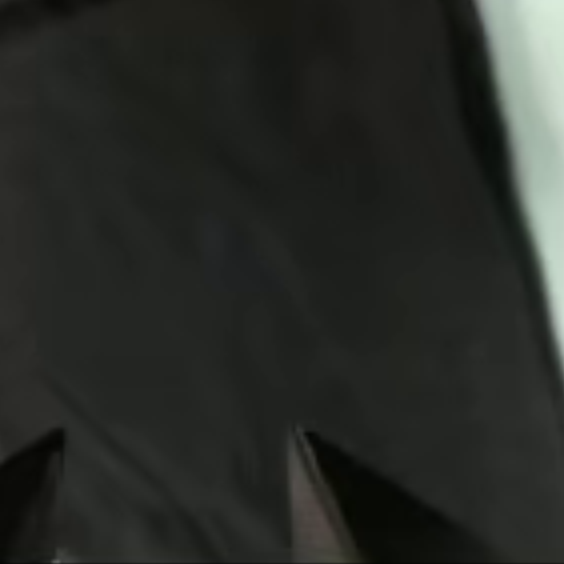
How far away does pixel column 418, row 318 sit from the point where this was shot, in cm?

The range from the camera to pixel column 418, row 318 is 23.2 centimetres.

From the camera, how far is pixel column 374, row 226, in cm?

Along the camera's viewing axis, pixel column 374, row 226 is 22.9 centimetres out.

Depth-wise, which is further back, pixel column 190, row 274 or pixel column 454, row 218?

Of pixel column 190, row 274 and pixel column 454, row 218, the one with the larger depth is pixel column 190, row 274.

